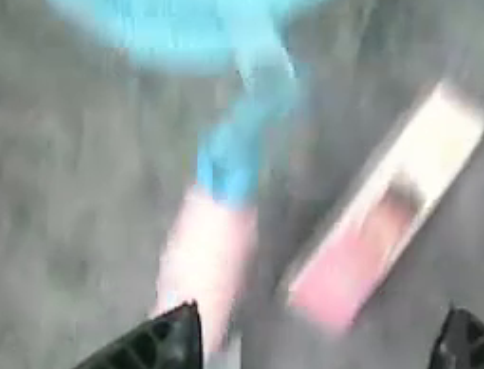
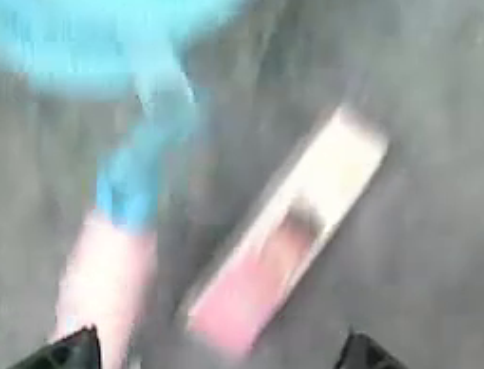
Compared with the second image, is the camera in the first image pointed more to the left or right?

Left

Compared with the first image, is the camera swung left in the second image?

No

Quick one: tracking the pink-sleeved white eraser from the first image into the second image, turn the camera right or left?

Left

